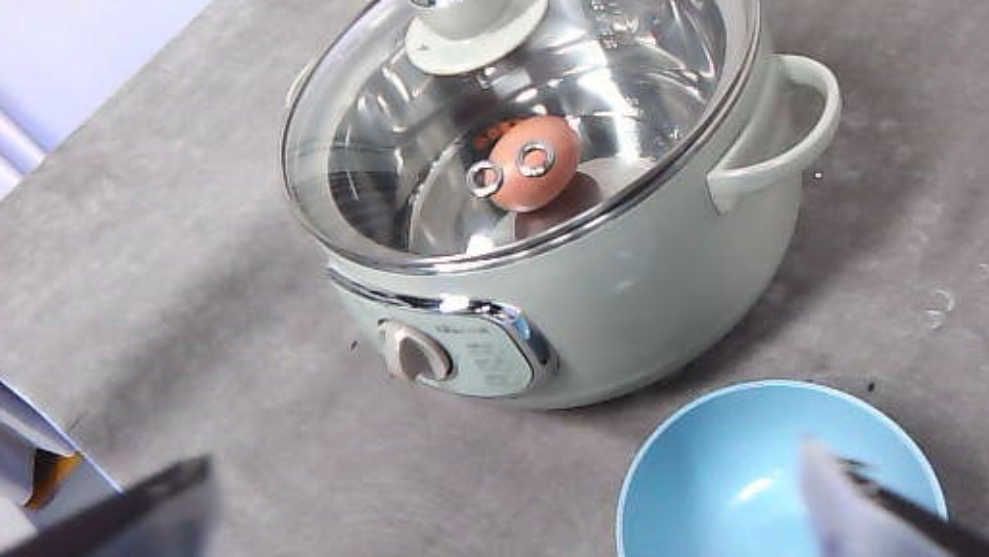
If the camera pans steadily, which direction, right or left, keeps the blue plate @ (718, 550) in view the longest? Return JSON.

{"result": "right"}

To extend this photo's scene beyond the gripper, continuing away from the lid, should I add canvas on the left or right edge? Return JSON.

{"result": "left"}

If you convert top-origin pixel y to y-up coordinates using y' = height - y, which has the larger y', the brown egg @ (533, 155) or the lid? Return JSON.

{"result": "the lid"}

